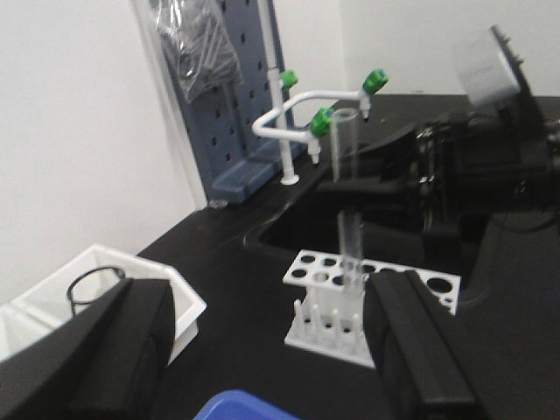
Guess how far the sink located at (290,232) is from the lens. About 97.4 cm
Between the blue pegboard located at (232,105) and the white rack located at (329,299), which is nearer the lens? The white rack
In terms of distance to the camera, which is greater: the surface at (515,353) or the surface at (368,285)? The surface at (515,353)
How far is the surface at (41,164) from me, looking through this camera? About 71.3 cm
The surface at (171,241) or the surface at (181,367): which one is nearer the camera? The surface at (181,367)
